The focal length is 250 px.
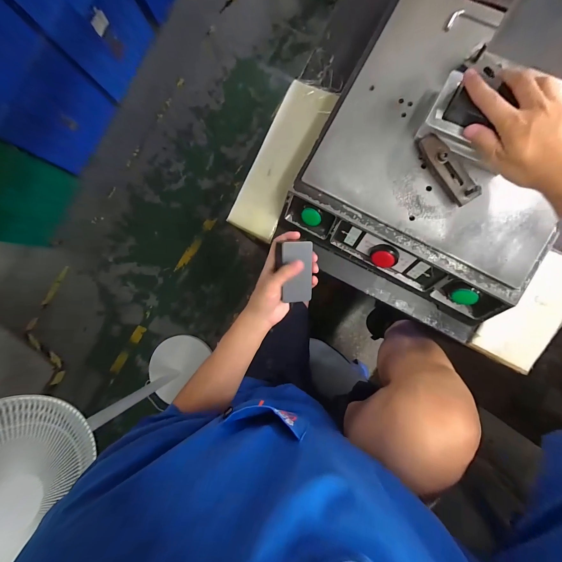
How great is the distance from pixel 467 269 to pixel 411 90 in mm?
283

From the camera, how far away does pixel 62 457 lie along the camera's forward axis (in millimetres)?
505

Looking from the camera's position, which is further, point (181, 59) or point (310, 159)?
point (181, 59)

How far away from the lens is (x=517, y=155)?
11.25 inches

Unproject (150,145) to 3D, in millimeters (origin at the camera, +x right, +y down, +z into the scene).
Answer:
(-591, -612, 1150)

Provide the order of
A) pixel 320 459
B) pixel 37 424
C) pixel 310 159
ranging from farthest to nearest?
1. pixel 37 424
2. pixel 310 159
3. pixel 320 459

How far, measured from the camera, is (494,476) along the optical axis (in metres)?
0.616

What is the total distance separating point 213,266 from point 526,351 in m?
1.099

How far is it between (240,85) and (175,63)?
0.304 metres

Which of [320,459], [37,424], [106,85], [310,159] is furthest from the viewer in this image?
[106,85]

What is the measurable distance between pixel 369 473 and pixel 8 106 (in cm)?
129.5

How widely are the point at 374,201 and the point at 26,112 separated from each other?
1.158m

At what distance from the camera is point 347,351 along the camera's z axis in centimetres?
111.1

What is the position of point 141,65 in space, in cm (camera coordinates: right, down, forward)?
(-60.8, -93.5, 110.3)

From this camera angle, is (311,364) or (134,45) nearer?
(311,364)

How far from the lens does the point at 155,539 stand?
0.166m

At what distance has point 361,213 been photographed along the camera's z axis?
396 mm

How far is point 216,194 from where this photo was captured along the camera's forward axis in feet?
3.924

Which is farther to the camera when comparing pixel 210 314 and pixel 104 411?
pixel 210 314

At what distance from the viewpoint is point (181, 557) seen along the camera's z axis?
0.162m

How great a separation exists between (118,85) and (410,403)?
149.6 cm

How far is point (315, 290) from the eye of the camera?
1.141 meters

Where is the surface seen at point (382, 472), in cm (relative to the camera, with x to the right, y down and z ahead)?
(11.0, 20.7, 27.4)
